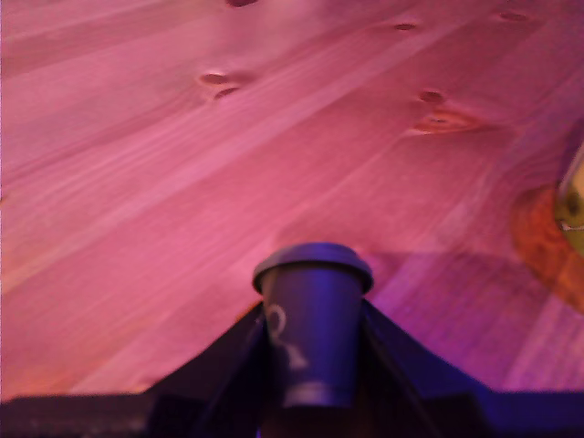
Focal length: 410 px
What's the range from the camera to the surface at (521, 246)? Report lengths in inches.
6.6 inches

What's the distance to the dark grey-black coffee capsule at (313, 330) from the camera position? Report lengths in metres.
0.101 metres

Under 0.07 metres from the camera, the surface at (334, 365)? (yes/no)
No

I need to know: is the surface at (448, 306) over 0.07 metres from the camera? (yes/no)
Yes

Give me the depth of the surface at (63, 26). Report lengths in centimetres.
28.7 centimetres

